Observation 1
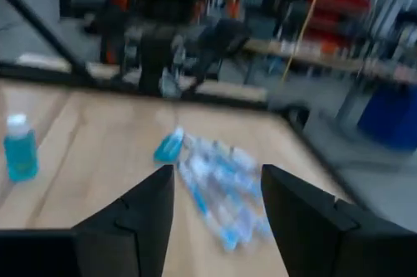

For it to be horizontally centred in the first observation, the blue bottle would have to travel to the right.
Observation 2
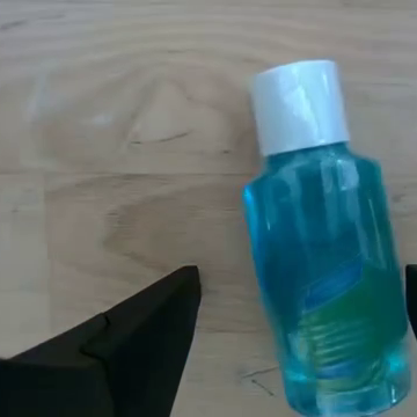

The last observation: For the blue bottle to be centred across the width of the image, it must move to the left.
